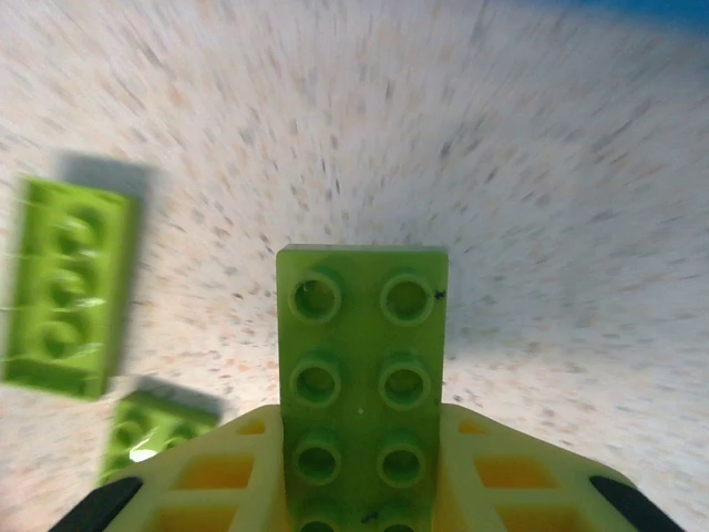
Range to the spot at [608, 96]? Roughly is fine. About 5 inches.
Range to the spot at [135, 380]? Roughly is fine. About 6 inches.
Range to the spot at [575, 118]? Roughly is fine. About 5 inches.
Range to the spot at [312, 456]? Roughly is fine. About 3 inches.
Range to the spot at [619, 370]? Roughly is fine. About 5 inches.
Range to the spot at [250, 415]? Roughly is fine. About 3 inches.
